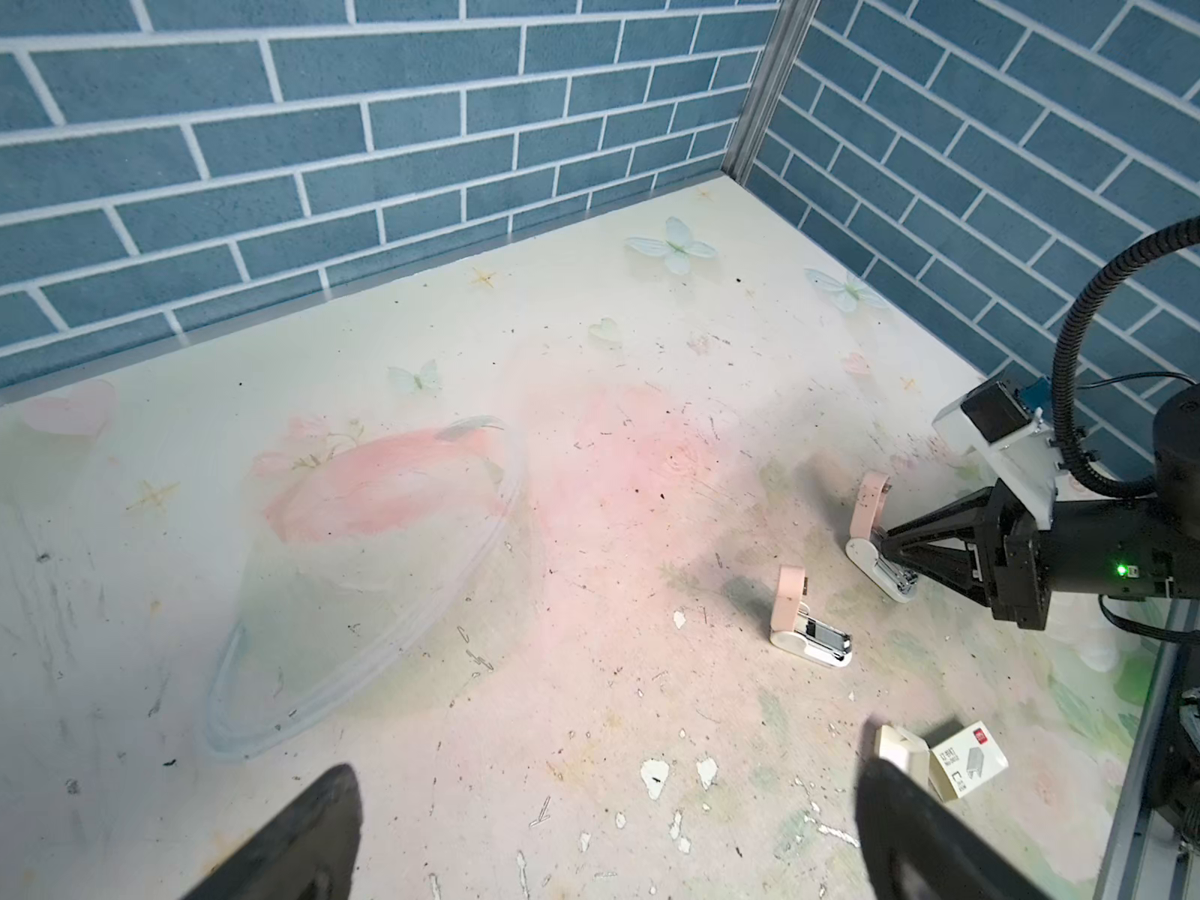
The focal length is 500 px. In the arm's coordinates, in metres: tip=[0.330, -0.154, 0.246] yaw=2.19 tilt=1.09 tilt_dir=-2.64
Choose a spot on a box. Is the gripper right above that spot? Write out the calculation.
Box: pixel (966, 760)
Spot straight below the gripper: (511, 842)
Error right in the picture ~ 0.306 m
Error up in the picture ~ 0.042 m
Picture right, in the arm's axes = (cos(yaw), sin(yaw)) = (cos(2.19), sin(2.19)) = (-0.580, 0.814)
Picture up, in the arm's axes = (-sin(yaw), cos(yaw)) = (-0.814, -0.580)
Move = error right * picture right + error up * picture up = 0.306 * (-0.580, 0.814) + 0.042 * (-0.814, -0.580) = (-0.212, 0.225) m
Goal = tip + move = (0.330, -0.154) + (-0.212, 0.225) = (0.118, 0.071) m
Distance to move = sqrt((-0.212)**2 + 0.225**2) = 0.309 m
Lined up (within 0.02 m)? 0.309 >= 0.02, so no
